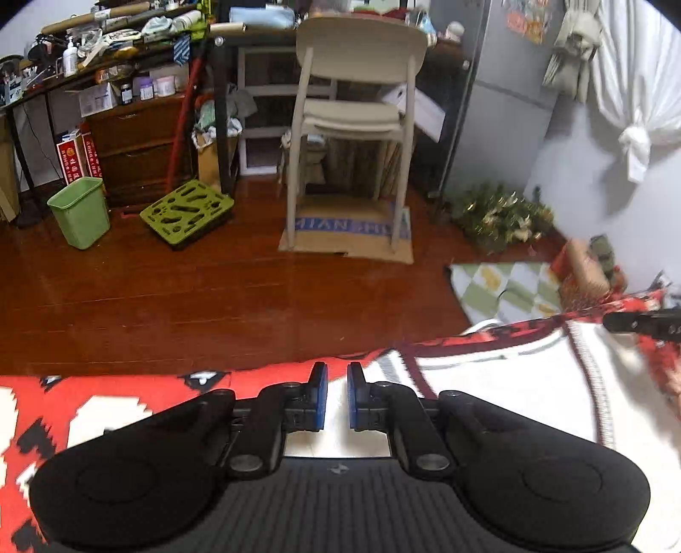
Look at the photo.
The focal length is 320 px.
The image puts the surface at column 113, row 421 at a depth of fifteen centimetres.
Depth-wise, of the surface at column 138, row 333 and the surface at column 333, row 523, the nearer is the surface at column 333, row 523.
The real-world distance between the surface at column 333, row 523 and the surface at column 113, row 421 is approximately eighteen centimetres.
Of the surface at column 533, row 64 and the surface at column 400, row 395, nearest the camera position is the surface at column 400, row 395.
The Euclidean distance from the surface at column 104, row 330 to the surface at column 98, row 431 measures eighty-five centimetres.
